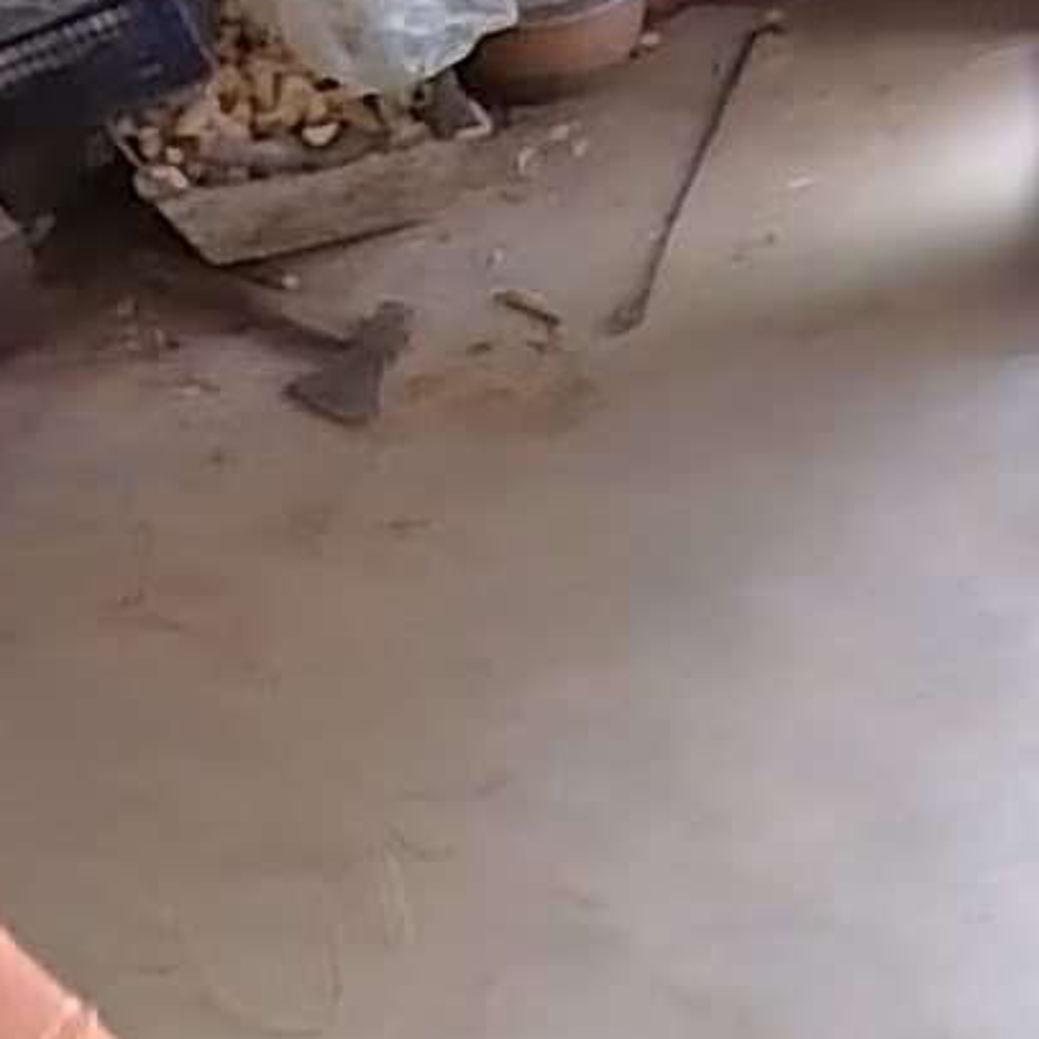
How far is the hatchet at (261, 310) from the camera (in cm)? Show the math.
Edge pixels: (139, 273), (410, 334)
Physical span ~ 28.4 cm
Apparent span = sqrt((410 - 139)**2 + (334 - 273)**2) = 278 px
Focal length ~ 1730 px
Depth = focal length * physical span / apparent span = 1730 * 28.4 / 278 = 176.7 cm
